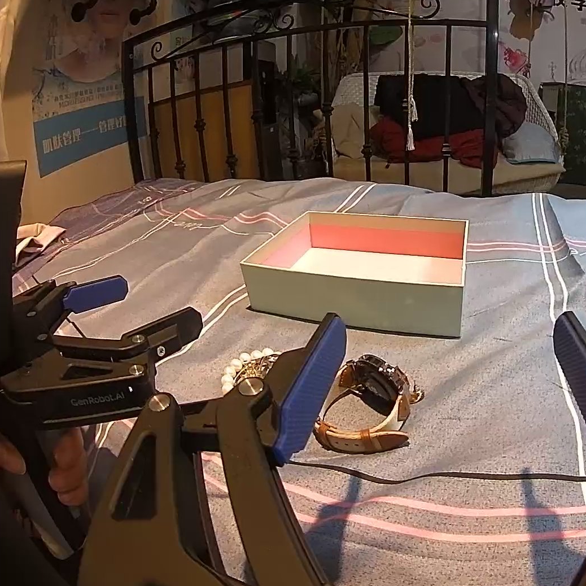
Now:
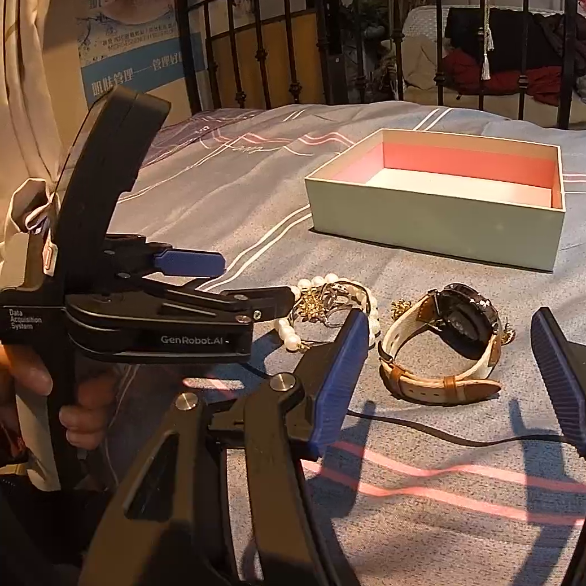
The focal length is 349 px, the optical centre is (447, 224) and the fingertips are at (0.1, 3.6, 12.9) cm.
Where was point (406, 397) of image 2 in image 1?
[333, 448]
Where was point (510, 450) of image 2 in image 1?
[417, 485]
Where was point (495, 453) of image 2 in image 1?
[405, 487]
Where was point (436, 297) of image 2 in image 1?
[354, 366]
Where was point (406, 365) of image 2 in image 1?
[333, 423]
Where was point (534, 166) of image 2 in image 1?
[446, 240]
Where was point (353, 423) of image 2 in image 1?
[293, 469]
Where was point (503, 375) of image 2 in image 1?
[412, 427]
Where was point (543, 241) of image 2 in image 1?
[448, 312]
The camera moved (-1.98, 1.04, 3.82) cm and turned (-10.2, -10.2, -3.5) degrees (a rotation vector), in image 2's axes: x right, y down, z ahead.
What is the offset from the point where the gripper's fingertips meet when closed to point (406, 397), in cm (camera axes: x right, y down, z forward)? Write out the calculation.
In image 1: (333, 448)
Lens distortion: too large to triangulate
Depth by eye ≈ 14.7 cm
Right of the camera ≈ -1.9 cm
Down from the camera ≈ 8.0 cm
Offset = (right, down, depth) - fingertips = (-1.9, 8.0, 14.7) - (0.1, 3.6, 12.9) = (-2.0, 4.4, 1.8) cm
Between the fingers? no
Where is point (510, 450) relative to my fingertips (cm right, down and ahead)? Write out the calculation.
In image 1: (417, 485)
Lens distortion: too large to triangulate
Depth by eye ≈ 11.0 cm
Right of the camera ≈ 2.4 cm
Down from the camera ≈ 8.6 cm
Offset = (right, down, depth) - fingertips = (2.4, 8.6, 11.0) - (0.1, 3.6, 12.9) = (2.3, 5.0, -1.9) cm
Between the fingers? no
